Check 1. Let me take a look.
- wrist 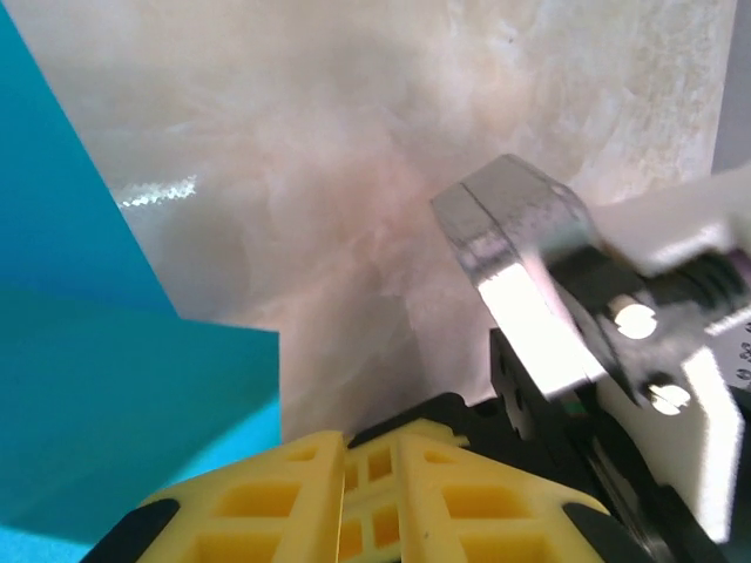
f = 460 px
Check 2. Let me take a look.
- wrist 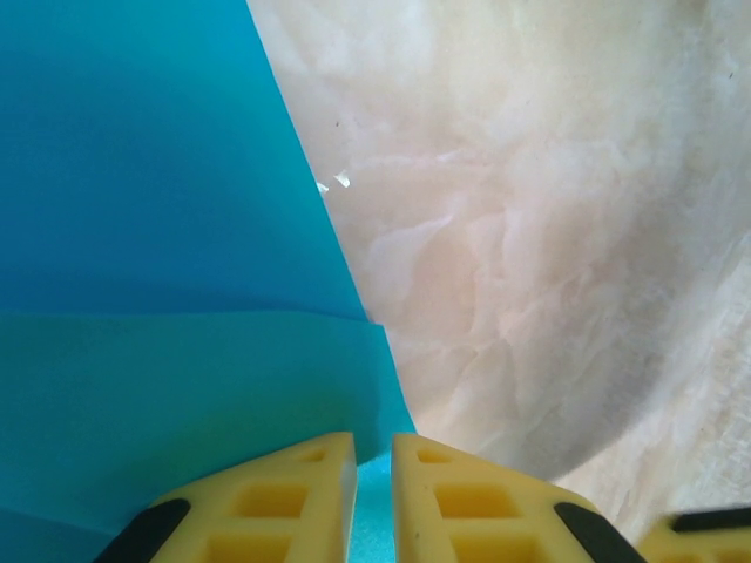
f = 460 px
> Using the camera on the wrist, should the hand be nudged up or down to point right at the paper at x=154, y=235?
up
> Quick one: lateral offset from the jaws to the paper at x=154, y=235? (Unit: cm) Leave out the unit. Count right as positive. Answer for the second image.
-3.0
